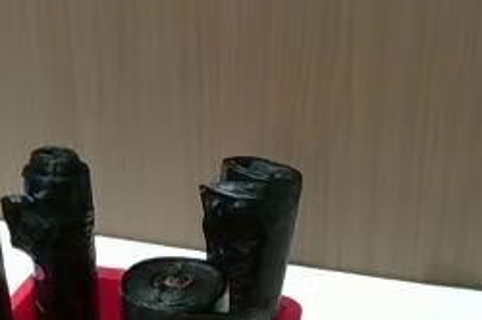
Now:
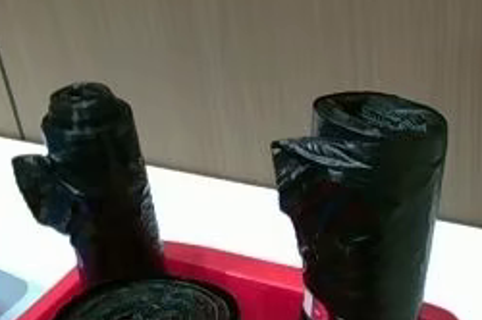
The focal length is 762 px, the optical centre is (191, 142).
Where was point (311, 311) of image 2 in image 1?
hidden
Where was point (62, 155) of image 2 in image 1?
[42, 194]
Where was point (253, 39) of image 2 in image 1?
[124, 123]
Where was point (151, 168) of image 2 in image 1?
hidden
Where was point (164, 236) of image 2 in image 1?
hidden
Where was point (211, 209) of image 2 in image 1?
hidden
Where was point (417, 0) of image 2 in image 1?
[249, 102]
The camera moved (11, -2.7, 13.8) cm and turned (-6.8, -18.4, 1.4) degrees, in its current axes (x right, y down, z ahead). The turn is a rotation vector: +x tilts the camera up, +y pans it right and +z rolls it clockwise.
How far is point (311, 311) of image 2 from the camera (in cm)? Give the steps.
Same point in image 1: hidden, so can't triangulate
Estimated depth ≈ 27.7 cm
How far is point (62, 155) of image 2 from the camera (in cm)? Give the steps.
Same point in image 1: (42, 194)
Lens distortion: small
With the camera's turn undone = (42, 194) rotated by (6.8, 18.4, -1.4) degrees = (290, 103)
Disparity in x = 290 - 62 = 228 px
Pixels from centre = 290 - 191 = 99 px
Depth = (focal length * move right - pixels from centre * move ahead) / disparity = (762 * 11 - 99 * 13.8) / 228 = (8382 - 1366.2) / 228 = 7015.8 / 228 = 30.8 cm
